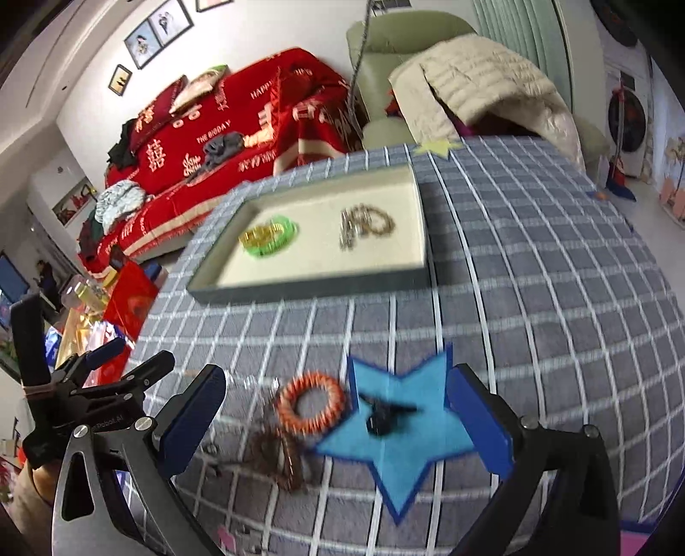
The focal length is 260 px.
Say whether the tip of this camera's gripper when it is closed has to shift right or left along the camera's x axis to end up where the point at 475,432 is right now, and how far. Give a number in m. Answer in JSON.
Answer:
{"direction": "right", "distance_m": 0.049}

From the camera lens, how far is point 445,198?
0.31 meters

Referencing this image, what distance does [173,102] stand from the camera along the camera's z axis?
49.39 inches

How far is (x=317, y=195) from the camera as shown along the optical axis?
399mm

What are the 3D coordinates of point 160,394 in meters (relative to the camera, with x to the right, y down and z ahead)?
(-0.211, 0.123, 0.251)

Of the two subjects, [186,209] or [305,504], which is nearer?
[305,504]

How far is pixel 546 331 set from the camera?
164mm

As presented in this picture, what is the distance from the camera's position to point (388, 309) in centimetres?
23.3

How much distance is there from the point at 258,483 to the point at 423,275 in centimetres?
22.1

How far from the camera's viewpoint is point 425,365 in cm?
18.9

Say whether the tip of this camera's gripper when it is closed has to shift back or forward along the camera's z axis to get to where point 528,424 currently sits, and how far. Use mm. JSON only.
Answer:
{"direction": "back", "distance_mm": 72}

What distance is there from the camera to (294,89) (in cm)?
94.4

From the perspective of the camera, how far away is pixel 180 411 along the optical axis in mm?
71

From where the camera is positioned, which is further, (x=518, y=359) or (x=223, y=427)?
(x=223, y=427)

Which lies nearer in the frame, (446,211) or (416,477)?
(416,477)

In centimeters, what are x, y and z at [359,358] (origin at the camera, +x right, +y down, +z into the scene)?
(2.0, 5.4, 21.1)

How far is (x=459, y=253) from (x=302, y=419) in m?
0.21

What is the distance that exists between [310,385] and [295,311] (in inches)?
3.46

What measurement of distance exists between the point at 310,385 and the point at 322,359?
26mm

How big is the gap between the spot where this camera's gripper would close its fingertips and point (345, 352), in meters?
0.09

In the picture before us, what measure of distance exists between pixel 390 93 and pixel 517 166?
0.90m

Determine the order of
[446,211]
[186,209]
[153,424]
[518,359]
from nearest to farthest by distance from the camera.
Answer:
[153,424] < [518,359] < [446,211] < [186,209]

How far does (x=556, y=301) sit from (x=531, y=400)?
9.7cm

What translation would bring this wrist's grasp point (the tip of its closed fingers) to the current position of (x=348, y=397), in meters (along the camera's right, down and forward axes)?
(0.009, 0.044, 0.063)

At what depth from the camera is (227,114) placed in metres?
1.33

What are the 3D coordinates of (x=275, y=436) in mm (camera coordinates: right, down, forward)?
(-48, 114, 183)

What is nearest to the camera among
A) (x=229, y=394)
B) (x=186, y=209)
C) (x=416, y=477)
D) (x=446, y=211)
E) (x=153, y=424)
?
(x=153, y=424)
